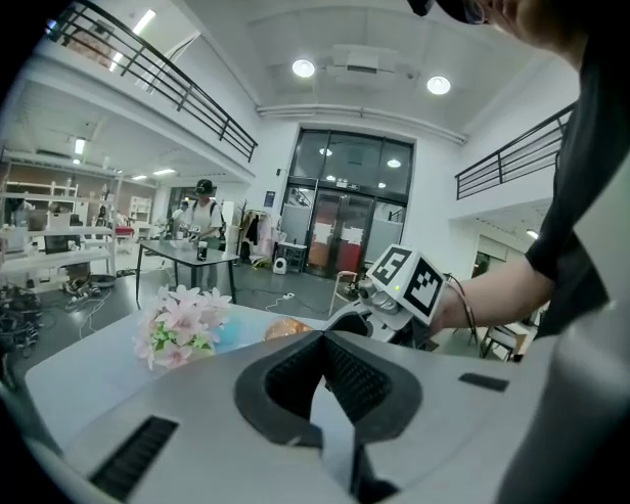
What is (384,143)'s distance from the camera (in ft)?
12.70

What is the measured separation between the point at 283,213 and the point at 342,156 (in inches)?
95.60

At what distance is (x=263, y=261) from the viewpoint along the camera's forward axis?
13.423 feet

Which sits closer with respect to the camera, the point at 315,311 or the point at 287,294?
the point at 315,311

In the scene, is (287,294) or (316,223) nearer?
(287,294)

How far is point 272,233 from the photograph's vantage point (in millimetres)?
4057

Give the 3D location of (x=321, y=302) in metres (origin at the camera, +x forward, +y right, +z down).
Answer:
(2.653, 0.115, 0.888)

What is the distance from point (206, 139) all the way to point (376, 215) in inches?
176.11

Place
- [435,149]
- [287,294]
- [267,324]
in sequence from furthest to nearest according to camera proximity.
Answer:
[435,149] → [287,294] → [267,324]

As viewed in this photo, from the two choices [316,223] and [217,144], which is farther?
[316,223]

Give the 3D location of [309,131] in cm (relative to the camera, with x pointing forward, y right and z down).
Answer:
(428.8, -21.2, -392.0)

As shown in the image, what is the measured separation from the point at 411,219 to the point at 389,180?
1.32m

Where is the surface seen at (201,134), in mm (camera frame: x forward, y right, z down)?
(2278, -2283, -2359)

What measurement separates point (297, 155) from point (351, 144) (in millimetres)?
1700

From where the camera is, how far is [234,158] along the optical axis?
11.069 feet

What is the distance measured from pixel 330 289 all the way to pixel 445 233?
3.40 meters

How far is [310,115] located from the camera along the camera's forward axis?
3.67 meters

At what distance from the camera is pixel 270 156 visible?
4.19m

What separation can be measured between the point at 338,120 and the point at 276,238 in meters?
3.94

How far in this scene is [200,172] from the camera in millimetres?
3984

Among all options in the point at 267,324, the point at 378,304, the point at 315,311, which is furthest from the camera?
the point at 315,311

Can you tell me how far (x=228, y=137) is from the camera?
319.1 cm

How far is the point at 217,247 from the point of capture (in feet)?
6.54
